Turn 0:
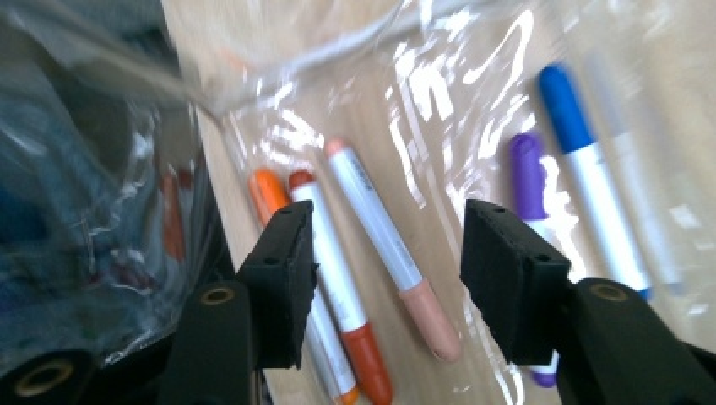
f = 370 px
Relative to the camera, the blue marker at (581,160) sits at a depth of 7.5 inches.
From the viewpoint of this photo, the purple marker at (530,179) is 7.6 inches away.
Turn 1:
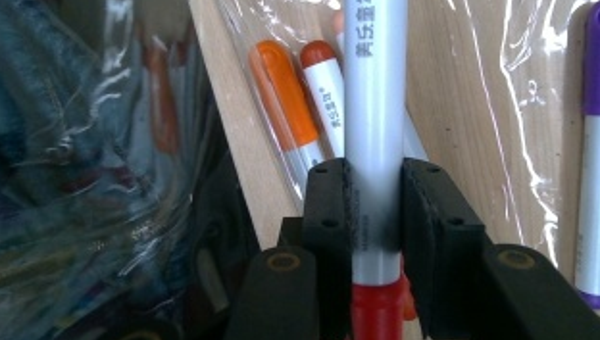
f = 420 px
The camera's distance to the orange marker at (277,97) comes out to 7.1 inches.
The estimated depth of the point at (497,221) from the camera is 7.5 inches.
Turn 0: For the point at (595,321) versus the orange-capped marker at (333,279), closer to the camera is the point at (595,321).
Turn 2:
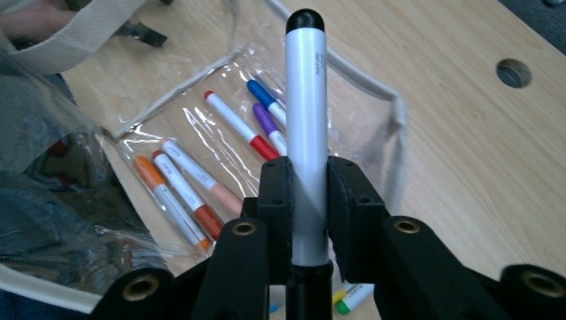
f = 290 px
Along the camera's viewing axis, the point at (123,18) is 9.6 inches out.
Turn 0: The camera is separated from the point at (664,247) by 8.0 inches.
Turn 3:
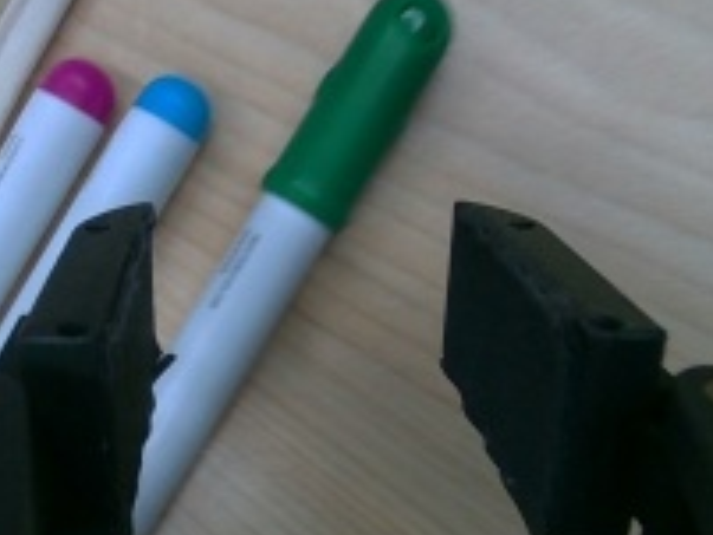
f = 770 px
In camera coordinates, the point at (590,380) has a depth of 3.0 inches.
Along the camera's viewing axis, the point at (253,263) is 5.4 inches out.
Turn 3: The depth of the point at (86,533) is 2.9 inches.
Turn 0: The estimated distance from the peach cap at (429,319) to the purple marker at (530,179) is 3.6 inches.
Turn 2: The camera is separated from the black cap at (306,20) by 4.3 inches.
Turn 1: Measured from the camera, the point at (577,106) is 6.8 inches away.
